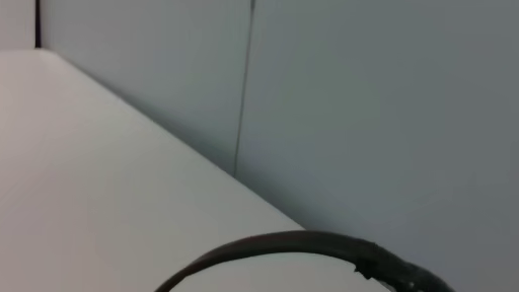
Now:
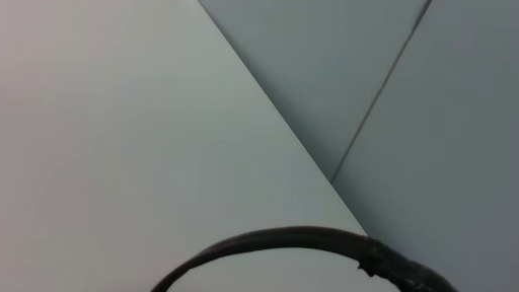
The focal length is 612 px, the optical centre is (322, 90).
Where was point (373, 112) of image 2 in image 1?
[245, 97]
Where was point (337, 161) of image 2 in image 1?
[232, 154]
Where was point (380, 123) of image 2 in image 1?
[254, 104]
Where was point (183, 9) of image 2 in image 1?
[53, 72]
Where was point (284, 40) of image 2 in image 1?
[152, 65]
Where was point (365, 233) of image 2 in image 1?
[272, 205]
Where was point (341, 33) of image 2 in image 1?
[196, 40]
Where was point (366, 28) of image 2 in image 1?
[215, 27]
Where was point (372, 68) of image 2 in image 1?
[231, 59]
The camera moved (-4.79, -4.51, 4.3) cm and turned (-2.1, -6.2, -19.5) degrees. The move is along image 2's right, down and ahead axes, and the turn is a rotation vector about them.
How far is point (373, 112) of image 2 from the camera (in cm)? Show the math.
Match in image 1: (245, 97)
Lens distortion: small
Without the rotation = (245, 97) rotated by (2.1, 6.2, 19.5) degrees = (316, 60)
Disparity in x = 316 − 373 = -57 px
Pixels from centre = 316 − 322 = -6 px
Depth = (focal length × move right − pixels from centre × move ahead) / disparity = (612 × (-4.79) − (-6) × 4.3) / (-57) = (-2931.48 − (-25.8)) / (-57) = -2905.68 / (-57) = 51.0 cm
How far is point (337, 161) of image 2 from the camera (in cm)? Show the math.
Match in image 1: (232, 154)
Lens distortion: small
Without the rotation = (232, 154) rotated by (2.1, 6.2, 19.5) degrees = (286, 109)
Disparity in y = 109 − 161 = -52 px
Pixels from centre = 109 − 90 = 19 px
Depth = (focal length × move down − pixels from centre × move ahead) / disparity = (612 × (-4.51) − 19 × 4.3) / (-52) = (-2760.12 − 81.7) / (-52) = -2841.82 / (-52) = 54.7 cm
